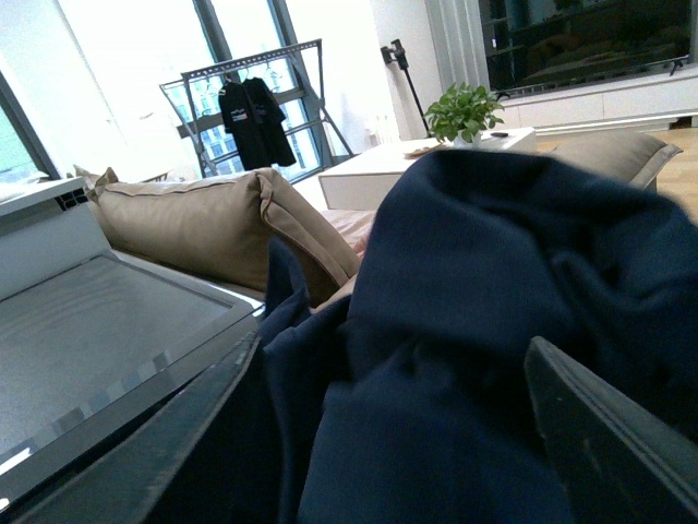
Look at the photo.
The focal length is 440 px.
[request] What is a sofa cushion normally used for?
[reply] Sitting or leaning on comfortably.
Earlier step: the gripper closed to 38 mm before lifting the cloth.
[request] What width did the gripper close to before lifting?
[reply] The gripper closed to 38 mm.
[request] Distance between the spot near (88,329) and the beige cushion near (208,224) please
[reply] About 0.339 m.
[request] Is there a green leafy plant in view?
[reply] Yes, there is a green leafy plant on the white table.
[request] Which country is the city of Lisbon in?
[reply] Lisbon is in Portugal.
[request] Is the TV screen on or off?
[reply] The TV screen appears to be off.
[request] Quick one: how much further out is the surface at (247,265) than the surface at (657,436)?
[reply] About 0.667 m.
